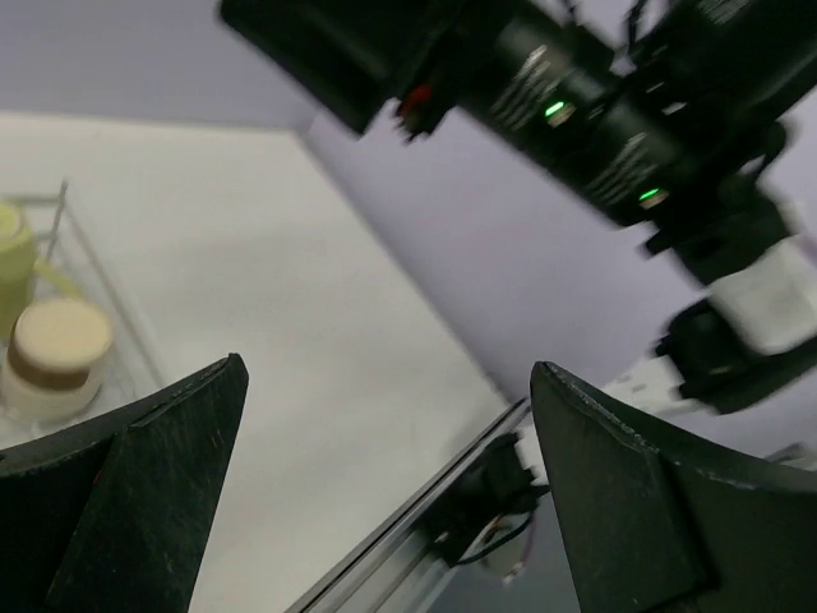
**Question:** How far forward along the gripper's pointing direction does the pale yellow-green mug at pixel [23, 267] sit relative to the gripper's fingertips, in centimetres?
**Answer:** approx. 19.1 centimetres

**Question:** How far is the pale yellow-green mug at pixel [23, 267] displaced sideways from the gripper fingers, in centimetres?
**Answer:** 30.2 centimetres left

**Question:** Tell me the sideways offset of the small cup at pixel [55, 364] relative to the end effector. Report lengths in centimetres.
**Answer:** 25.8 centimetres left

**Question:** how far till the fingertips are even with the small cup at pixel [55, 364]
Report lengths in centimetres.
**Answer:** approx. 11.9 centimetres

